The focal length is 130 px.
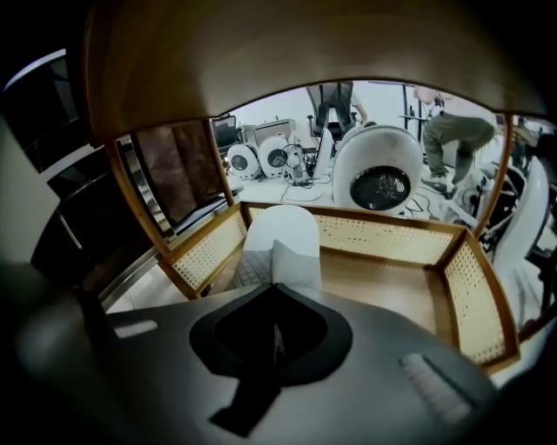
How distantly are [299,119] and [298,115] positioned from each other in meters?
0.097

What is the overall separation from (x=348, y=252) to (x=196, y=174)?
1.709 ft

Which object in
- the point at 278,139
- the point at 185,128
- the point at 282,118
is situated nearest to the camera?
the point at 185,128

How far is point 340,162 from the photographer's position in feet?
1.191

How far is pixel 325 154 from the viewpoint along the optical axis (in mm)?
912

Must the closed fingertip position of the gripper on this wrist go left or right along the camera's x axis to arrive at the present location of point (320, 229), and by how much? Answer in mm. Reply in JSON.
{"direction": "right", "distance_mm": 118}

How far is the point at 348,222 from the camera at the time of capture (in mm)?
283

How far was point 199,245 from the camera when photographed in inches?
11.92

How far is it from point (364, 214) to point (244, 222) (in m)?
0.355

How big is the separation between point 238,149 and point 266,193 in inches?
25.84

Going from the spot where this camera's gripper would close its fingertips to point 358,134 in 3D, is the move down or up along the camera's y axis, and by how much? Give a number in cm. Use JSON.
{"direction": "up", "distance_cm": 27.6}

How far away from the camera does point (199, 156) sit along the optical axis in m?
0.368

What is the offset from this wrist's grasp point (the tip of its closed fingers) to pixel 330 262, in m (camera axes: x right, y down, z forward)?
(0.149, 0.057, 0.222)

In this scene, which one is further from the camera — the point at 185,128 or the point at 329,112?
the point at 329,112

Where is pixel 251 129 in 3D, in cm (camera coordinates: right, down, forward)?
(-55.3, -195.1, 243.2)

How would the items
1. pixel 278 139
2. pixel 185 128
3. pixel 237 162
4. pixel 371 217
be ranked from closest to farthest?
pixel 371 217
pixel 185 128
pixel 278 139
pixel 237 162

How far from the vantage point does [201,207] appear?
17.12 inches

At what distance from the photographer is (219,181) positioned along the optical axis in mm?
358

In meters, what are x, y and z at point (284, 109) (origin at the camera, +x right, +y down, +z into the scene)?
(0.145, -2.306, 2.251)

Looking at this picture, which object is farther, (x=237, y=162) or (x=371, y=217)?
(x=237, y=162)

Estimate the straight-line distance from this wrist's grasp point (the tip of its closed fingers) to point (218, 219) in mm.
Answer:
294

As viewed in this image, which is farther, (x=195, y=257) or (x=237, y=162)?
(x=237, y=162)

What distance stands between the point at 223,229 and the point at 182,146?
29.5 centimetres

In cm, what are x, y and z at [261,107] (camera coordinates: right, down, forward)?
(-34.0, -247.7, 232.9)

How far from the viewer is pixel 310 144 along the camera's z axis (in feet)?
8.225

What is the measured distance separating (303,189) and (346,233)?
0.620 meters

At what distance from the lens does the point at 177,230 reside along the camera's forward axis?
1.076 ft
